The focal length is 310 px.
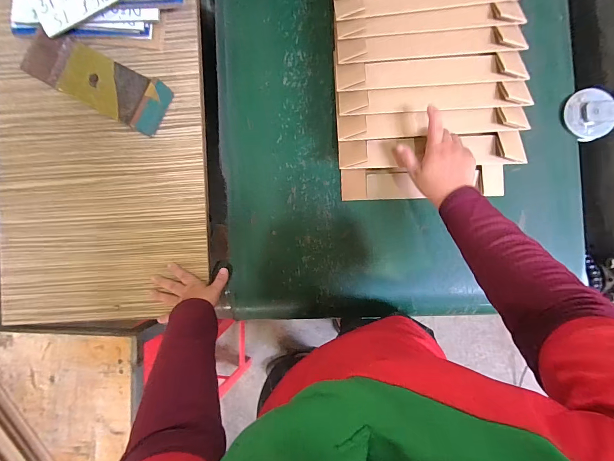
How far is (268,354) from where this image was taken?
4.462 feet

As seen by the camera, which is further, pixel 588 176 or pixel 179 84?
pixel 588 176

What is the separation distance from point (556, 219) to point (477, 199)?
26.4 cm

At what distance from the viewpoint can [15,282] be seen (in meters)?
0.606

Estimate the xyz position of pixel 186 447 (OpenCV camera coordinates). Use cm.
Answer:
(-12.9, 23.3, 33.5)

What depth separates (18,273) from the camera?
60.5cm

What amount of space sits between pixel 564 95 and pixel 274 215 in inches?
23.03

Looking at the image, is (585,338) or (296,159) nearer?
(585,338)

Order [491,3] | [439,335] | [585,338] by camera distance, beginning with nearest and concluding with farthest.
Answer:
[585,338] → [491,3] → [439,335]

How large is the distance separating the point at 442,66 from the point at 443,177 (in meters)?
0.208

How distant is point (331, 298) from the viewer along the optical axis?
63.9 centimetres

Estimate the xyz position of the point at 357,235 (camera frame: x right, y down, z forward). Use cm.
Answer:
(10.2, 1.1, 63.1)

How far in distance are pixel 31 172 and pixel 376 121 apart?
2.214ft

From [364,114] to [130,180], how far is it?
469mm

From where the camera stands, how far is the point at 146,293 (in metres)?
0.606

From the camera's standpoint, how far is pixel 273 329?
1.348 metres

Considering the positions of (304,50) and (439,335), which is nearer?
(304,50)

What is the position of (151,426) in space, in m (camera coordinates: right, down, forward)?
(-0.174, 0.219, 0.350)

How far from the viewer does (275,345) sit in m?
1.358

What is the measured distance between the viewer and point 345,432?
23.8 cm

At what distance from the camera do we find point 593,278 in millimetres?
614

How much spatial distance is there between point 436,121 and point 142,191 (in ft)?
1.803

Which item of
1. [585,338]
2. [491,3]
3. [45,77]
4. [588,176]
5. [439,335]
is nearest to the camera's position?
[585,338]
